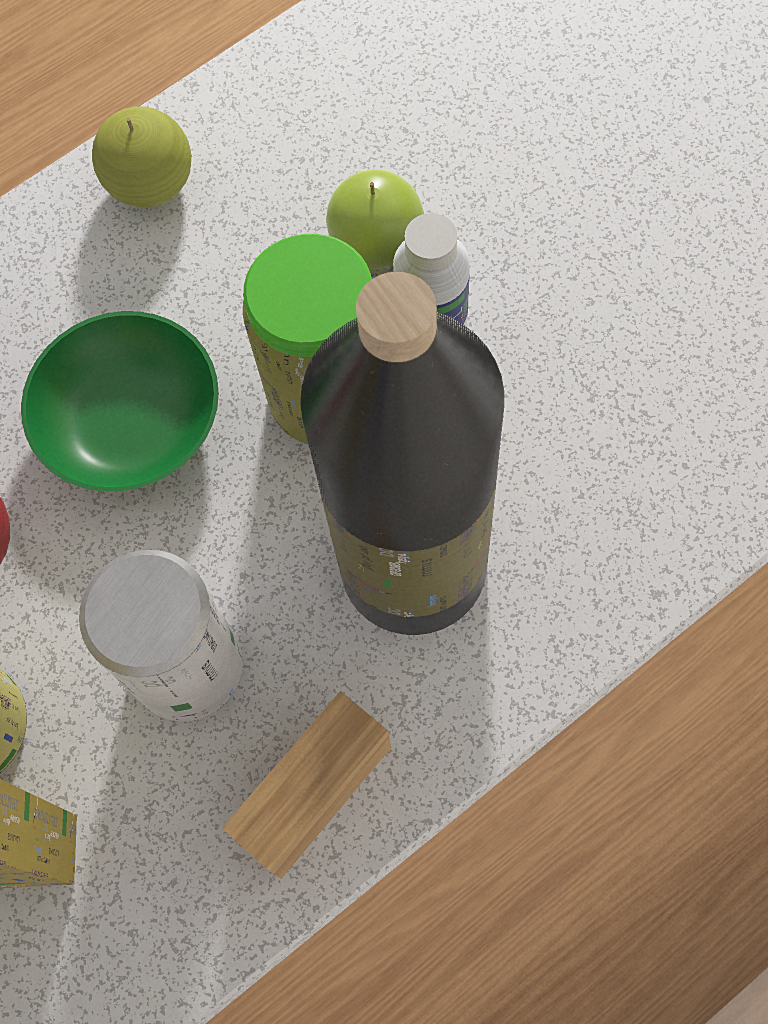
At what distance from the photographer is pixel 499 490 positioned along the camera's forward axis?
0.787m

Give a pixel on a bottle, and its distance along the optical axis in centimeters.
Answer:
(406,455), 52.6 centimeters

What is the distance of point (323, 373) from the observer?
0.535 m

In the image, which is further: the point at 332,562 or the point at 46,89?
the point at 46,89

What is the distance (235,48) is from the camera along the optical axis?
2.988ft

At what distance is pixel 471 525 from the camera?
2.018 feet

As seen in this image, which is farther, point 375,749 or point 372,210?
point 372,210

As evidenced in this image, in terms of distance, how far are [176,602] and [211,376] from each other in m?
0.194

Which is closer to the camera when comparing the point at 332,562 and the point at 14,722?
the point at 14,722

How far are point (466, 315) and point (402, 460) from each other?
30.1cm

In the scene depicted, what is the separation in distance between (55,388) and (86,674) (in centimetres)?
18.2

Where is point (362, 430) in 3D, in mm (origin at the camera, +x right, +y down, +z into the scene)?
(-9, -33, 523)

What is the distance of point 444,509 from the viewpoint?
569 mm

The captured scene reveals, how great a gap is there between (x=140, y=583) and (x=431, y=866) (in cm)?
87.9

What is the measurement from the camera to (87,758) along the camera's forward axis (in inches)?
29.15

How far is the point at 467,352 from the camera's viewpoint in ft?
1.731

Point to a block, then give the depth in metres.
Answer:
(309,785), 0.677 metres

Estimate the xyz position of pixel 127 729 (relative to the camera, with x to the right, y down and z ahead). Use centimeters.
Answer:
(-14.8, 12.6, 74.5)

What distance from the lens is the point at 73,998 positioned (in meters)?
0.696
